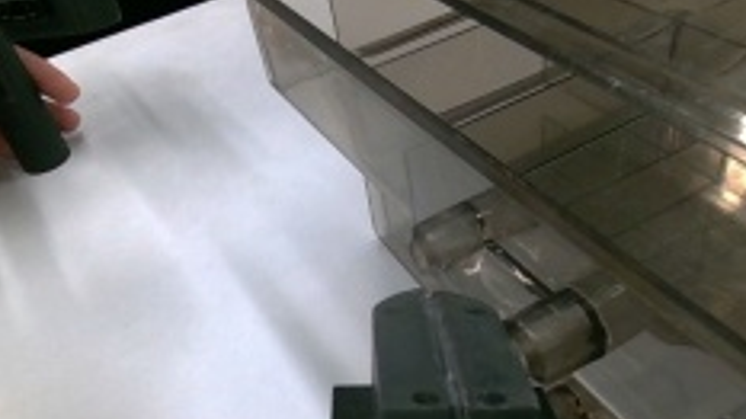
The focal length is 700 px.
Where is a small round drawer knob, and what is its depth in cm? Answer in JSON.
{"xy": [555, 334], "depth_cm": 9.4}
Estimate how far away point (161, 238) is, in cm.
27.8
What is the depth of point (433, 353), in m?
0.091
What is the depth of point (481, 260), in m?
0.122
